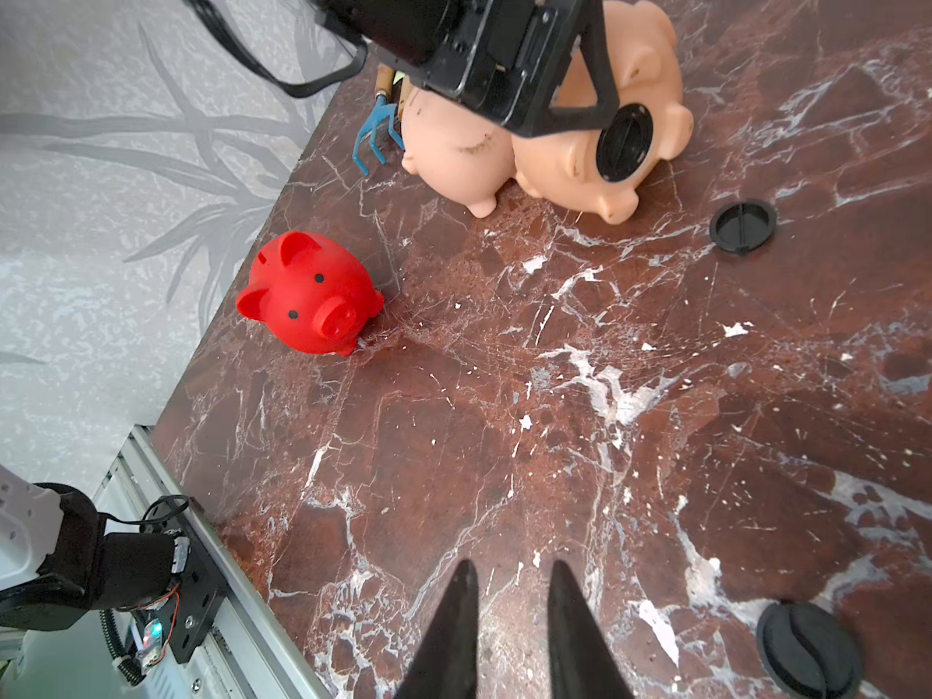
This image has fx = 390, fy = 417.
the red piggy bank at 309,292 lateral offset from the gripper axis: left: 172mm
forward fingertip travel left to the red piggy bank at 309,292: 257mm
